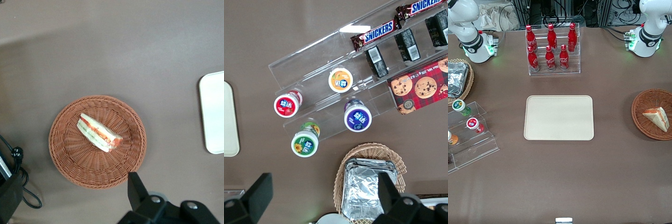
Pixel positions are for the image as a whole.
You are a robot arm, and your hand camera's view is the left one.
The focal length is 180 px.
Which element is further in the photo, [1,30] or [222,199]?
[222,199]

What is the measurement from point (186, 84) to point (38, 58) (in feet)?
1.555

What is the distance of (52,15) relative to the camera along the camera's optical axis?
53.7 centimetres

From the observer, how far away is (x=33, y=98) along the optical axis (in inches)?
22.19

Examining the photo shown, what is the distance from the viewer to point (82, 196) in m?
0.617

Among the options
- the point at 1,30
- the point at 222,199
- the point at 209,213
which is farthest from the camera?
the point at 222,199

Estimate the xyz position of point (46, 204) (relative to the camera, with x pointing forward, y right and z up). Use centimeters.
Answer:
(61.2, -23.0, -32.3)

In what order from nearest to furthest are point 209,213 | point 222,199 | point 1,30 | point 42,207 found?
point 209,213, point 1,30, point 42,207, point 222,199

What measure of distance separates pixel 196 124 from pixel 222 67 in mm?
194

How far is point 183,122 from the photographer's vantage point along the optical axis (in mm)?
607

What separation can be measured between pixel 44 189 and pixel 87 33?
0.535 m

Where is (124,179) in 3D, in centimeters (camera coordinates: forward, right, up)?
(56.1, 3.8, -20.9)

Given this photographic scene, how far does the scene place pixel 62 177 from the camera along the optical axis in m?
0.604

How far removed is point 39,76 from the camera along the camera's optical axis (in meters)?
0.557

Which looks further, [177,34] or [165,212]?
[177,34]

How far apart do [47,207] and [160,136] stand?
0.462 metres

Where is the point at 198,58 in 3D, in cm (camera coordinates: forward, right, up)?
(58.3, 26.8, 16.8)

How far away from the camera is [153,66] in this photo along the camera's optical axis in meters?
0.577

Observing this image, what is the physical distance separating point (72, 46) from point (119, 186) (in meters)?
0.487

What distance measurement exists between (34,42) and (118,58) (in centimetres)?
26.4

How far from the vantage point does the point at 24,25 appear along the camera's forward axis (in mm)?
535

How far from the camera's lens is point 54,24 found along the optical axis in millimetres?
541

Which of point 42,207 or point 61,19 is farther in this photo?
point 42,207
